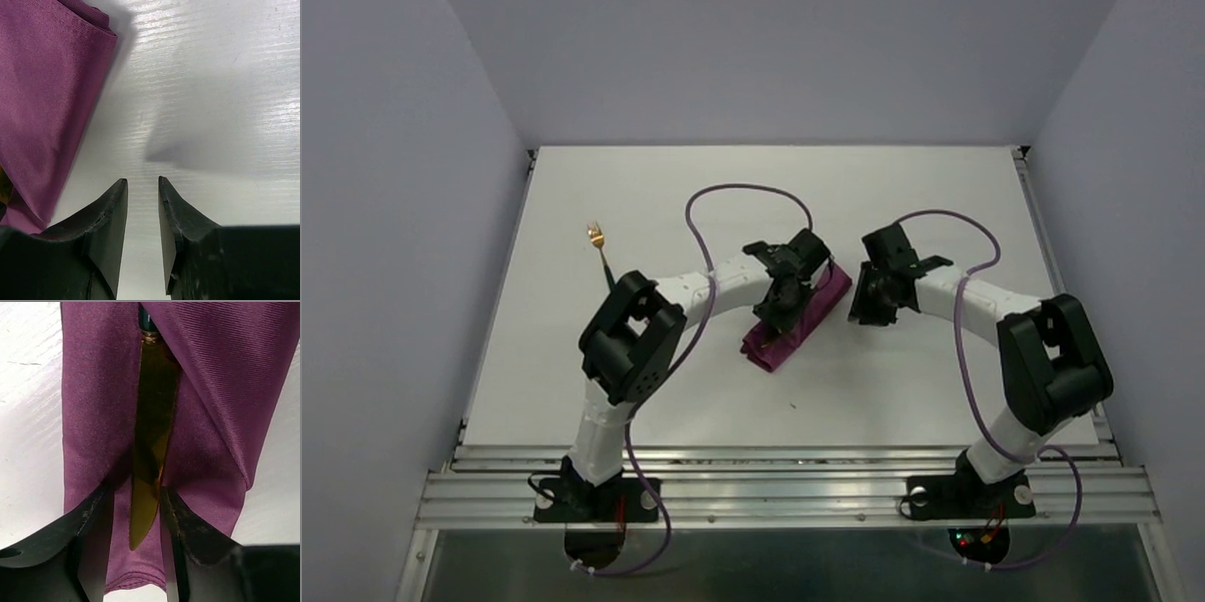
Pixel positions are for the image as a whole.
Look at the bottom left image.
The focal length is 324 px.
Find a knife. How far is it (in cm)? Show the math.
Position in the image: (153, 418)
Opposite edges: (134, 427), (172, 429)
Span in the image = sqrt((172 - 134)^2 + (429 - 427)^2) = 38 px
Actual span ≈ 1.7 cm
Distance from the camera = focal length * actual span / span in the image = 324 * 1.7 / 38 = 14.5 cm
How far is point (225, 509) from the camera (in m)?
0.164
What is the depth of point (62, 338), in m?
0.130
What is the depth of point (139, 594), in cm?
21.3
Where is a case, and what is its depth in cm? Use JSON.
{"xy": [220, 376], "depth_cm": 11.9}
